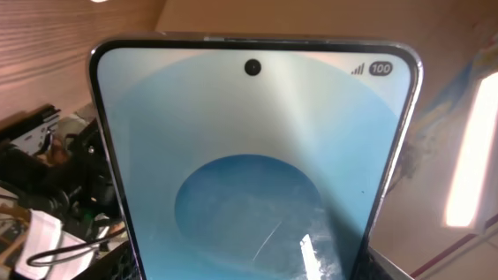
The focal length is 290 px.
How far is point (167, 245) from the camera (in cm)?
8.1
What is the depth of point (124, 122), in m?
0.067
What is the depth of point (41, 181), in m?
0.425
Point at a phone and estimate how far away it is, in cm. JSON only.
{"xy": [252, 125], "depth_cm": 6.6}
